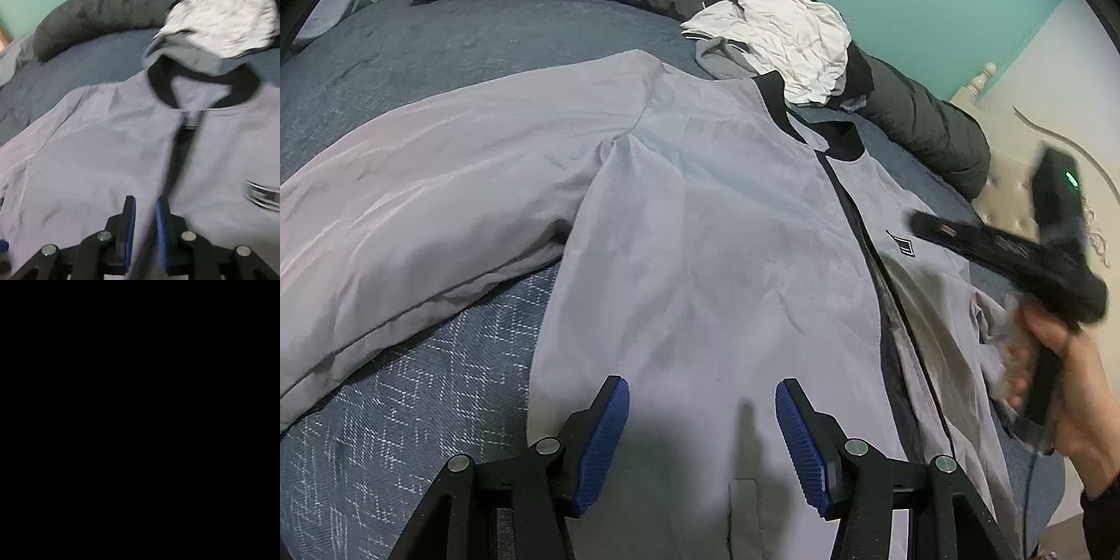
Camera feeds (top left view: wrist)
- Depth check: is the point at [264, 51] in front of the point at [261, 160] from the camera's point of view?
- No.
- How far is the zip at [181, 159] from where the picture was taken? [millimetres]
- 186 mm.
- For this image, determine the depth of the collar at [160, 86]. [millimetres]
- Its depth is about 269 mm.
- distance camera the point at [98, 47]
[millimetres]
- It's about 543 mm away.
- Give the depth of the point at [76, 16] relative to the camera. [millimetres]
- Roughly 540 mm.
